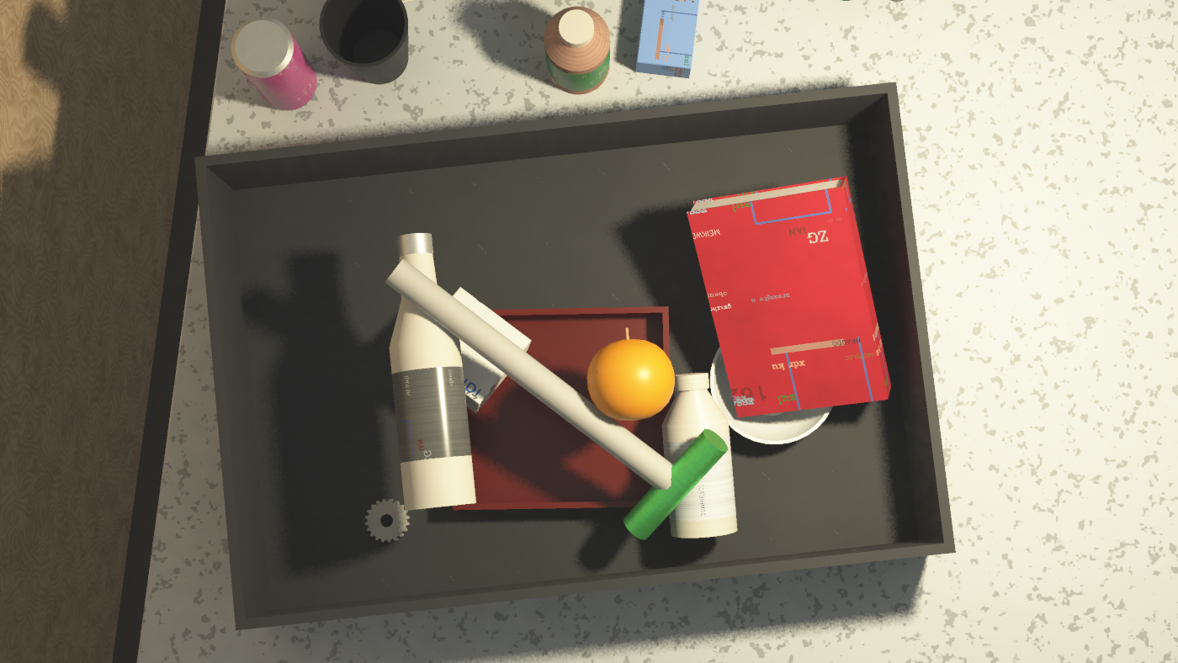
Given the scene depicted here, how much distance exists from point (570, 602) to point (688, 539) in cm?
12.0

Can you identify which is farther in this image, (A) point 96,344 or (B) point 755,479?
(A) point 96,344

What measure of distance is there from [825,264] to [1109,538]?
1.228 feet

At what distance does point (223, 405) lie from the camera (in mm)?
1487

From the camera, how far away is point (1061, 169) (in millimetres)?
1623

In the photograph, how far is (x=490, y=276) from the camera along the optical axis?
1.614 m

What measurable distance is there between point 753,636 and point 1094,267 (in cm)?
45.6

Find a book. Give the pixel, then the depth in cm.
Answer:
(790,298), 151.0 cm

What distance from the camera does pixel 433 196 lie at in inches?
63.85

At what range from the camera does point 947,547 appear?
1.472m

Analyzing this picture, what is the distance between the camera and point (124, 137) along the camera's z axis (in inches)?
81.13

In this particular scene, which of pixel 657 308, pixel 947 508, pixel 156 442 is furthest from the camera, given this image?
pixel 156 442

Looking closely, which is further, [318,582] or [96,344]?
[96,344]

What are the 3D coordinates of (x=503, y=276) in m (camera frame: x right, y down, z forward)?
(-0.078, -0.050, 1.614)

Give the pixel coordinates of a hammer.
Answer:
(570, 404)

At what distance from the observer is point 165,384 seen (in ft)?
7.521

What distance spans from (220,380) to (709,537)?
0.453 meters

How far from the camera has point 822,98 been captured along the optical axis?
1509 millimetres

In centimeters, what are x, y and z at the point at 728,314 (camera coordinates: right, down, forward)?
(12.0, -1.5, 153.1)
